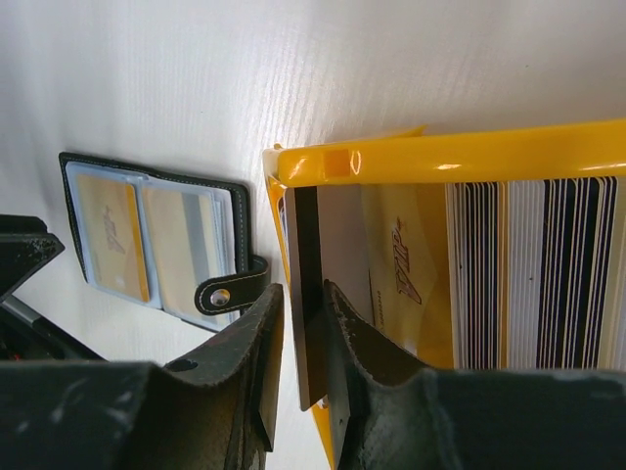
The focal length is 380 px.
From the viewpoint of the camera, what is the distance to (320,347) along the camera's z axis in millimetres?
136

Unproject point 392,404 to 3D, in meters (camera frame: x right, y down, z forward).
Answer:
(0.009, 0.019, 0.044)

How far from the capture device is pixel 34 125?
0.276 meters

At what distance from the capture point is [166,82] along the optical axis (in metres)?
0.209

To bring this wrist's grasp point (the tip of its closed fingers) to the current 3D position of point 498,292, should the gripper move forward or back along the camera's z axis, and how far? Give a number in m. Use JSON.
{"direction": "back", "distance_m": 0.028}

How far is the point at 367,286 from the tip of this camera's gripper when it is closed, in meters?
0.030

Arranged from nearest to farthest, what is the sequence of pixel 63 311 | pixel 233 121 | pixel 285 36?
pixel 285 36 → pixel 233 121 → pixel 63 311

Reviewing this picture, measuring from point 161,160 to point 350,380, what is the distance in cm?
20.4

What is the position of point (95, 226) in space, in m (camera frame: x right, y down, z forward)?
(-0.151, -0.008, 0.265)

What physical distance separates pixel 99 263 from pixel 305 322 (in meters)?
0.212

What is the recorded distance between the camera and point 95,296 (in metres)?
0.314

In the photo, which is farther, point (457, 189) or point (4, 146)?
point (4, 146)

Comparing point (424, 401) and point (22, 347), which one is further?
point (22, 347)

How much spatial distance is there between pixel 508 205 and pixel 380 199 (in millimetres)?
52

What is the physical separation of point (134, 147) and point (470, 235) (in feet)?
0.675

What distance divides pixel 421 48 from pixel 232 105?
0.314 feet

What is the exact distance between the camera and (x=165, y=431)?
3.4 centimetres

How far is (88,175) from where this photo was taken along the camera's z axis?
0.250 metres

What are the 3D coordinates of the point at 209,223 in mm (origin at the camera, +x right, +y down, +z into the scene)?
(-58, -8, 216)

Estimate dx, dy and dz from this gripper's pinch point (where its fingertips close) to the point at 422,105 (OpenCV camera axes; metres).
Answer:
(0.048, -0.074, 0.005)

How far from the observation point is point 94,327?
0.332m

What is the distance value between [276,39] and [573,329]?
162mm

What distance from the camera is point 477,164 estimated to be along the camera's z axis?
7.9 cm

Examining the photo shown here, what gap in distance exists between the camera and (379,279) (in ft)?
0.529

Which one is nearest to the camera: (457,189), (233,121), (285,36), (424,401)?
(424,401)

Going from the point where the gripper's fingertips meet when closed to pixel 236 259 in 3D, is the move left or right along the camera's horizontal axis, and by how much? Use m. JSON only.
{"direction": "left", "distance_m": 0.040}

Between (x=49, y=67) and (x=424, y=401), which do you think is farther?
(x=49, y=67)
